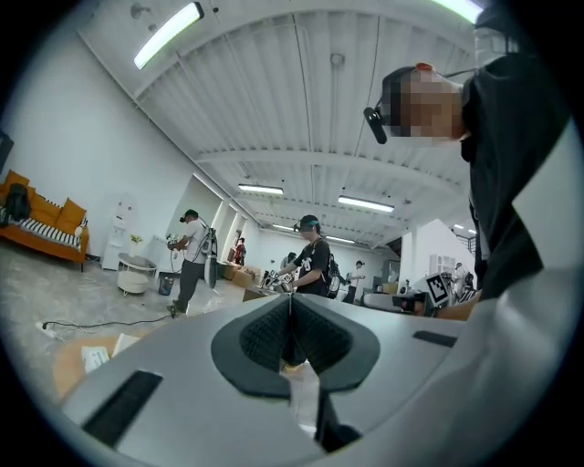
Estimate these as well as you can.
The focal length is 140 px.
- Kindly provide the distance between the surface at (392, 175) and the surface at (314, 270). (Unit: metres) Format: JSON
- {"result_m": 2.00}
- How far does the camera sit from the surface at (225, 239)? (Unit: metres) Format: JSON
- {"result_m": 4.92}
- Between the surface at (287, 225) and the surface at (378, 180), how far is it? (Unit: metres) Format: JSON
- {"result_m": 3.53}
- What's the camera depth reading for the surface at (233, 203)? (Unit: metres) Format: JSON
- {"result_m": 4.87}
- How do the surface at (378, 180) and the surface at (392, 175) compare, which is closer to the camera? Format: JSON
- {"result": "surface at (392, 175)"}
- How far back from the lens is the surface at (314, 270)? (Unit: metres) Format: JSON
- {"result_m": 1.17}
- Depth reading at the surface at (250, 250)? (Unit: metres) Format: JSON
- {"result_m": 5.26}
